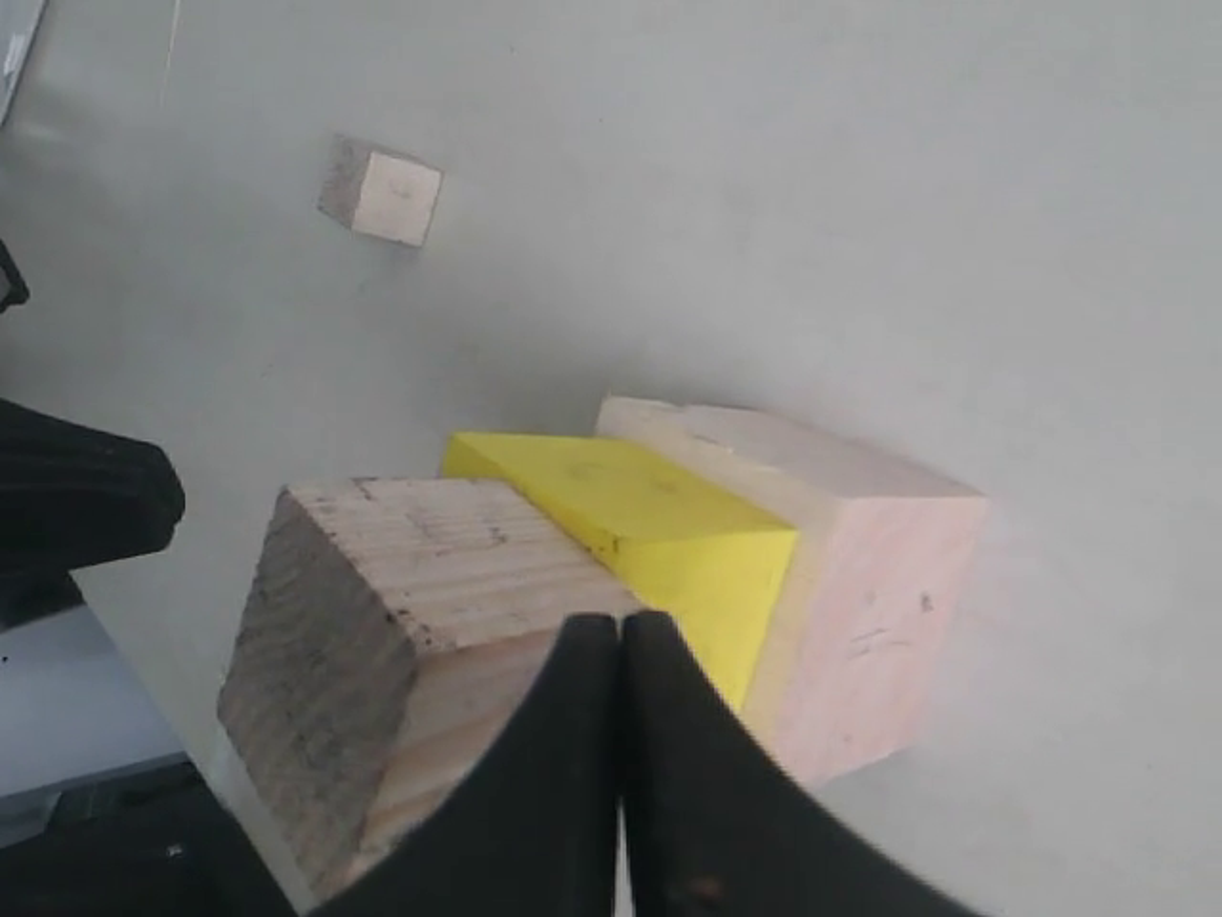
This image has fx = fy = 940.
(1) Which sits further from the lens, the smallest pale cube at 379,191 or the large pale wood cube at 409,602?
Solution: the smallest pale cube
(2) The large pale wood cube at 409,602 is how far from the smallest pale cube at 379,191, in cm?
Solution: 35.3 centimetres
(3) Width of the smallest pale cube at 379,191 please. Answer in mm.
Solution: 54 millimetres
